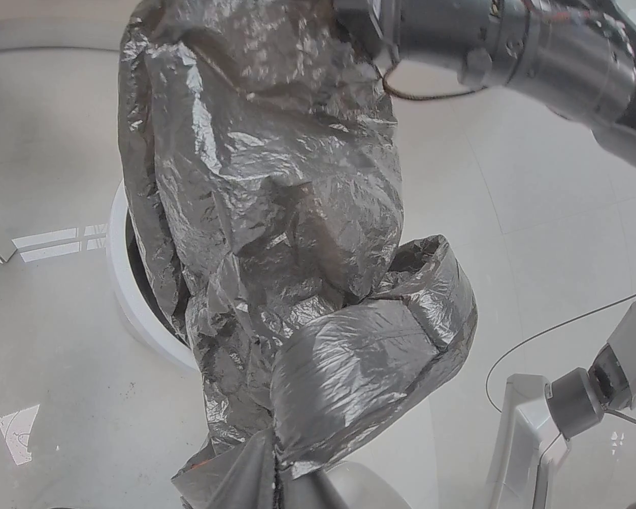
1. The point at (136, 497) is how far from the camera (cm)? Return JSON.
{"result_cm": 21.7}
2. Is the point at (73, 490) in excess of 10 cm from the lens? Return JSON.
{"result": true}
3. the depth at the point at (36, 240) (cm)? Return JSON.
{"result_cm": 24.4}
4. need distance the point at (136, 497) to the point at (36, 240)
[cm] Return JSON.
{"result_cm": 41.1}
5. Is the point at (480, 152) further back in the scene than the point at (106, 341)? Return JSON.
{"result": true}
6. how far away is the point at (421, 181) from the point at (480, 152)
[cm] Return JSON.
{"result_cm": 22.6}
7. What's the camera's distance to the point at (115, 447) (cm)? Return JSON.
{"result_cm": 23.2}
